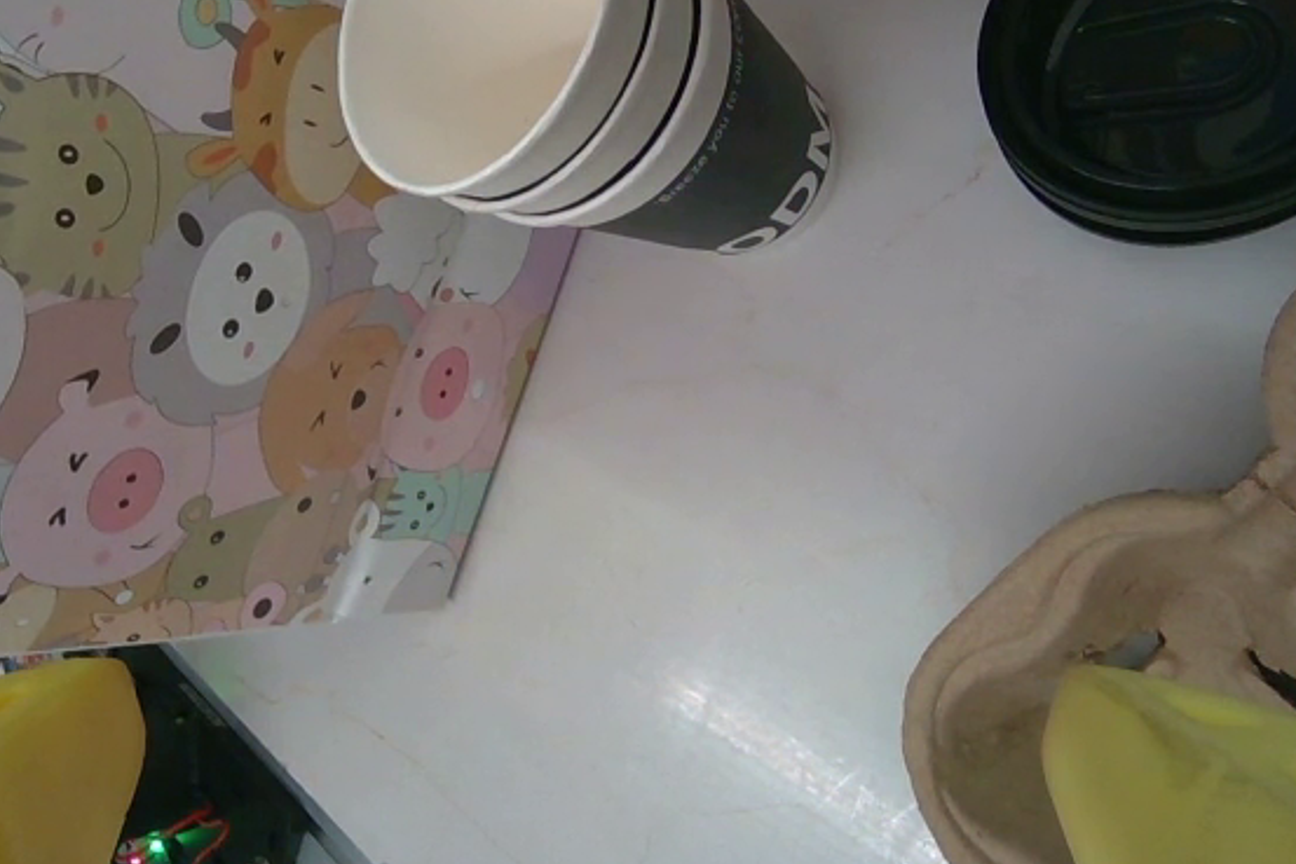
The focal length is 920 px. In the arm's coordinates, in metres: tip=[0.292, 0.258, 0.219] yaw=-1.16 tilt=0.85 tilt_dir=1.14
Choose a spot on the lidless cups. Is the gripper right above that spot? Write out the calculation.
Lidless cups: at (540, 29)
Spot straight below the gripper: (978, 592)
Error right in the picture ~ -0.097 m
Error up in the picture ~ 0.149 m
Picture right, in the arm's axes = (cos(yaw), sin(yaw)) = (cos(-1.16), sin(-1.16)) = (0.399, -0.917)
Picture up, in the arm's axes = (-sin(yaw), cos(yaw)) = (0.917, 0.399)
Move = error right * picture right + error up * picture up = -0.097 * (0.399, -0.917) + 0.149 * (0.917, 0.399) = (0.098, 0.148) m
Target = tip + move = (0.292, 0.258) + (0.098, 0.148) = (0.390, 0.406) m
Length of the move = sqrt(0.098**2 + 0.148**2) = 0.178 m
Lined up (within 0.02 m)? 0.178 >= 0.02, so no
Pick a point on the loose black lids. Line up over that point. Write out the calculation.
Loose black lids: at (1172, 40)
Spot straight below the gripper: (978, 592)
Error right in the picture ~ 0.045 m
Error up in the picture ~ 0.133 m
Picture right, in the arm's axes = (cos(yaw), sin(yaw)) = (cos(-1.16), sin(-1.16)) = (0.399, -0.917)
Picture up, in the arm's axes = (-sin(yaw), cos(yaw)) = (0.917, 0.399)
Move = error right * picture right + error up * picture up = 0.045 * (0.399, -0.917) + 0.133 * (0.917, 0.399) = (0.140, 0.012) m
Target = tip + move = (0.292, 0.258) + (0.140, 0.012) = (0.432, 0.270) m
Length of the move = sqrt(0.140**2 + 0.012**2) = 0.141 m
Already lined up (within 0.02 m)? 0.141 >= 0.02, so no
